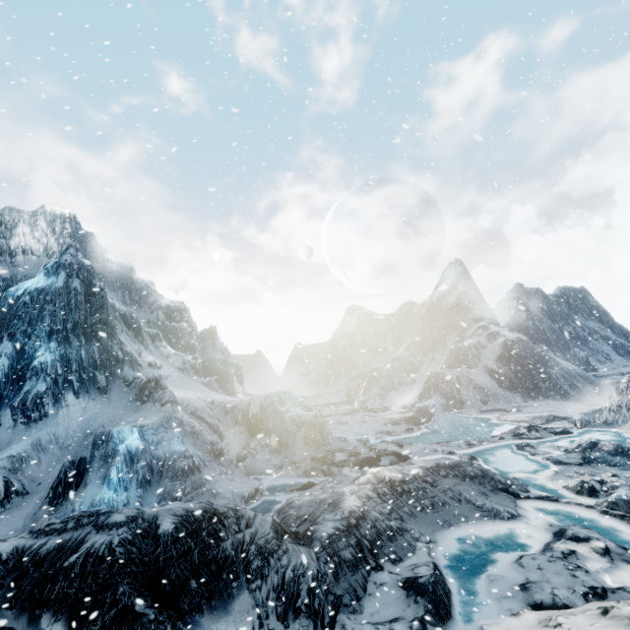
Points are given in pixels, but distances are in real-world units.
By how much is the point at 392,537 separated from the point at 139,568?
797 cm

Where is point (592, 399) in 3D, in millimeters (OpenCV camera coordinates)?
(39806, 12090, 45250)

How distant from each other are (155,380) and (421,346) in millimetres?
60562

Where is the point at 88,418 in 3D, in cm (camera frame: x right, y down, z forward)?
(-1510, 691, 2097)

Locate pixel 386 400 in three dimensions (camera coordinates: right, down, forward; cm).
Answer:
(1306, 1559, 5766)

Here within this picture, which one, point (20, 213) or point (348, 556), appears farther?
point (20, 213)

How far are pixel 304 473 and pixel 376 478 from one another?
7557mm

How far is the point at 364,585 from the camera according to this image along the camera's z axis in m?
9.07

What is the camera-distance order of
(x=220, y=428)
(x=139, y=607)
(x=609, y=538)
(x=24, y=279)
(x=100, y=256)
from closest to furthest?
(x=139, y=607)
(x=609, y=538)
(x=220, y=428)
(x=24, y=279)
(x=100, y=256)

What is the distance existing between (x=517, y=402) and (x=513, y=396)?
4.34 ft

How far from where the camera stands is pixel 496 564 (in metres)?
10.0

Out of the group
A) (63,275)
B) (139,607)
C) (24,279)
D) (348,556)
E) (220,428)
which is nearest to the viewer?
(139,607)

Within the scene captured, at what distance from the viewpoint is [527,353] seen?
2037 inches

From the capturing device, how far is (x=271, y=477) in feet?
67.9

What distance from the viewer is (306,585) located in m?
8.29

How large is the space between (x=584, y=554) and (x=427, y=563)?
4.70m

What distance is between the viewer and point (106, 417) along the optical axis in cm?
2125

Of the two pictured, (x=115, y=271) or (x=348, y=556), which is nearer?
(x=348, y=556)

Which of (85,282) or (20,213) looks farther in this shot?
(20,213)

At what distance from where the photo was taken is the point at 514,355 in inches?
2044

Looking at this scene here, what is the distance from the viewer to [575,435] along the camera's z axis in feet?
84.5

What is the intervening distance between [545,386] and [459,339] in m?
19.6

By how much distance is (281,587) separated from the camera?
818 centimetres
